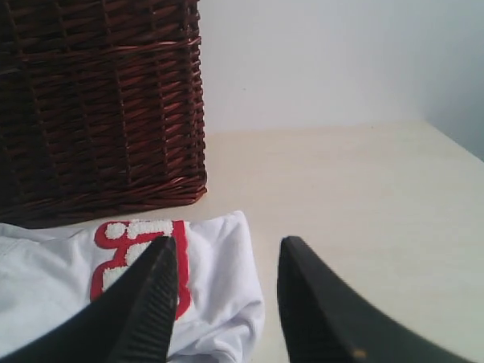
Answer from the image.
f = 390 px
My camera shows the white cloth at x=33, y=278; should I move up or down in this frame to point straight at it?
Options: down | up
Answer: down
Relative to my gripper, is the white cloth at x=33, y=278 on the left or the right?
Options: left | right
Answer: left
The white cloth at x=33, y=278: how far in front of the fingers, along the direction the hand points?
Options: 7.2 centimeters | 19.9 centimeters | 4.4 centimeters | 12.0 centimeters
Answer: 19.9 centimeters
